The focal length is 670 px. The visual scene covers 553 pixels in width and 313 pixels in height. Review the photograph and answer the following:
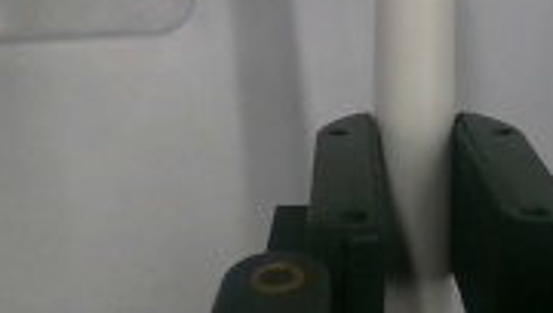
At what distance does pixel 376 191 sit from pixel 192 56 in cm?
7.4

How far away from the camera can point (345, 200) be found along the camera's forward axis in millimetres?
76

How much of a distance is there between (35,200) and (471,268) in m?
0.091

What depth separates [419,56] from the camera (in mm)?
85

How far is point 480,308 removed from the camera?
0.257ft

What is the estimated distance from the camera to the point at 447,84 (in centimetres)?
8.7

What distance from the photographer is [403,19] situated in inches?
3.32

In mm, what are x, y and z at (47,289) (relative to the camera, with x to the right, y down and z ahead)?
(-44, 26, 137)

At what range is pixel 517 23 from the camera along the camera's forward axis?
14.9 centimetres

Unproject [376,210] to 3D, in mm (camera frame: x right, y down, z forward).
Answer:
(11, 6, 74)

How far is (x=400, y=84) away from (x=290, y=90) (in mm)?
58

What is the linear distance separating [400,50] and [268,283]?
0.036 metres

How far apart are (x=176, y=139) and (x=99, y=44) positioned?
2.5cm

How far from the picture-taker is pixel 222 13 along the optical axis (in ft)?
0.469

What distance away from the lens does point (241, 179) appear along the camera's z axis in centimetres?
14.1

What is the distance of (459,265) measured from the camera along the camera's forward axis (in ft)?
0.284

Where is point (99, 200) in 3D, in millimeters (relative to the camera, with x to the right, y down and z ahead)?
(-35, 9, 138)
